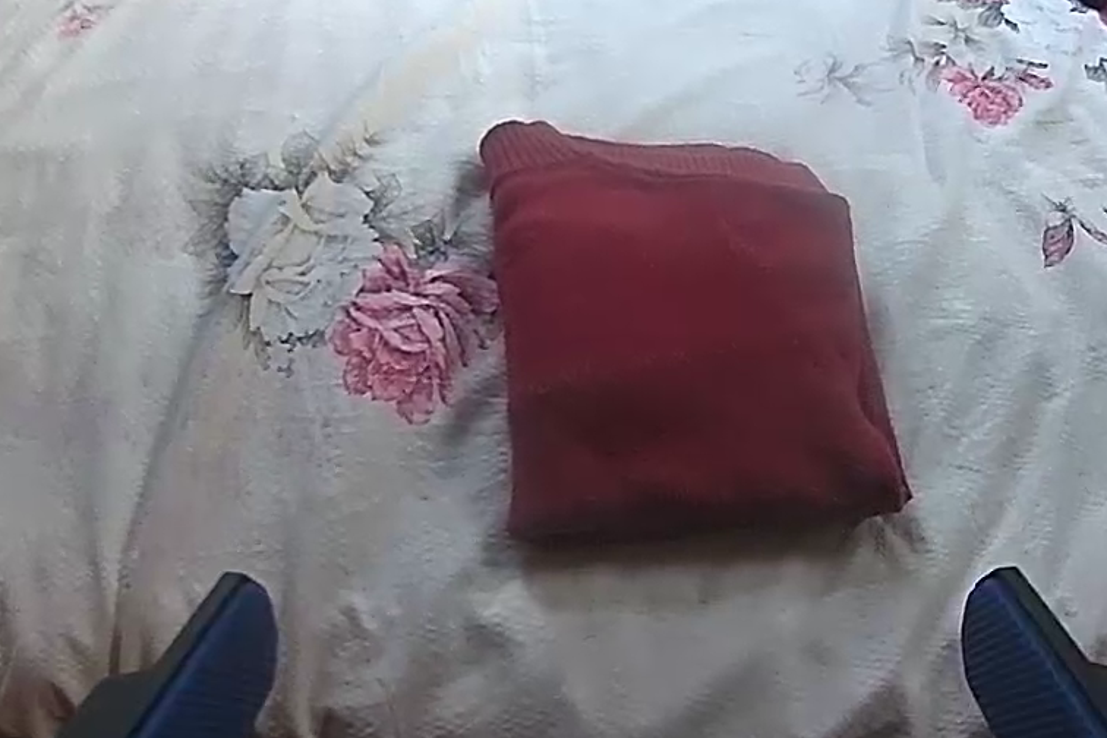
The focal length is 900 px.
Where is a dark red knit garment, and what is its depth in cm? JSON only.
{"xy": [687, 337], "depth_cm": 53.3}
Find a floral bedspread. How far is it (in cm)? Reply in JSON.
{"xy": [133, 311], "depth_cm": 53.1}
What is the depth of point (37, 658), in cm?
39.5
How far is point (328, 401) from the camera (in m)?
0.514
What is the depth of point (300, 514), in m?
0.473
